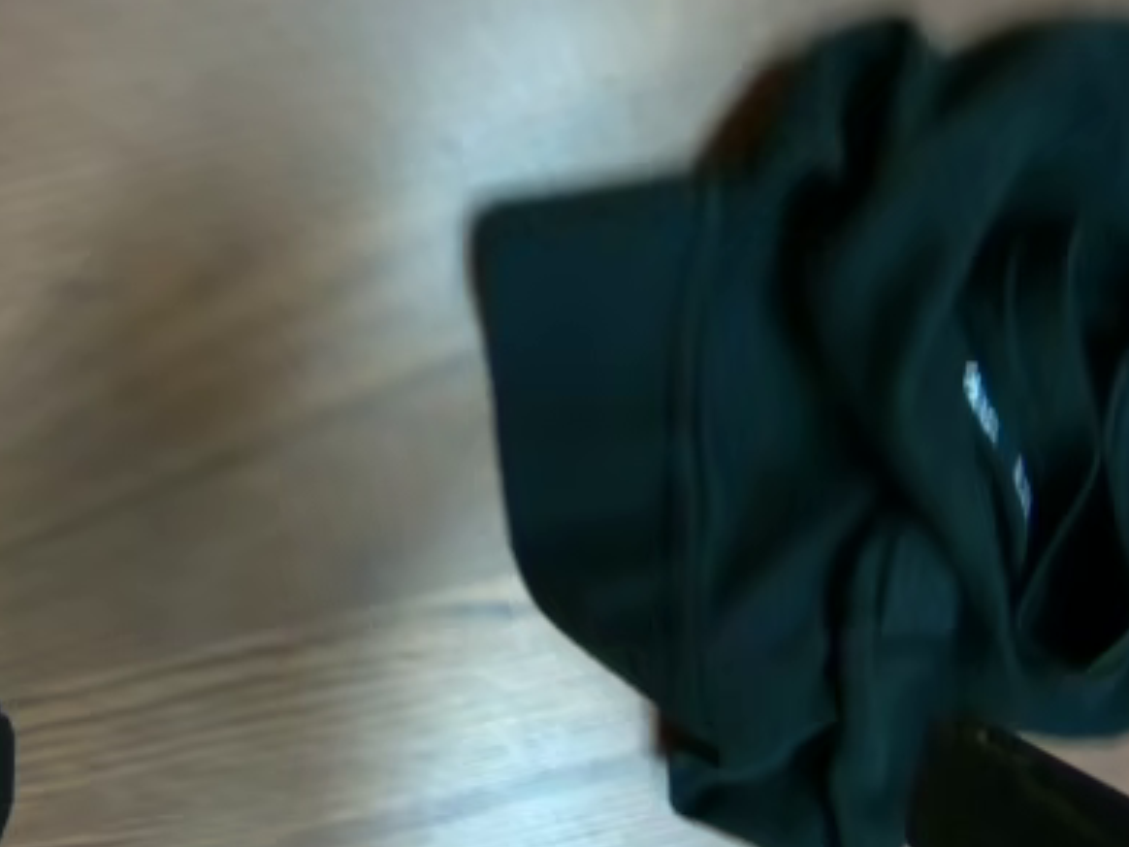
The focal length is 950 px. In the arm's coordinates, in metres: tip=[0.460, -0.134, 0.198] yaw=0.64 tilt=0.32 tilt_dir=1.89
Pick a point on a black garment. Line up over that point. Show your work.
Black garment: pixel (944, 379)
Spot straight below the gripper: (396, 417)
Gap right in the image ≈ 0.148 m
Gap up in the image ≈ 0.017 m
Image right, in the arm's axes = (cos(yaw), sin(yaw)) = (cos(0.64), sin(0.64)) = (0.802, 0.597)
Image up, in the arm's axes = (-sin(yaw), cos(yaw)) = (-0.597, 0.802)
Move = gap right · image right + gap up · image up = 0.148 · (0.802, 0.597) + 0.017 · (-0.597, 0.802) = (0.109, 0.102) m
Goal = tip + move = (0.460, -0.134) + (0.109, 0.102) = (0.569, -0.032) m
Distance to move = √(0.109² + 0.102²) = 0.149 m
Lined up before moving (within 0.02 m)? 0.149 ≥ 0.02, so no
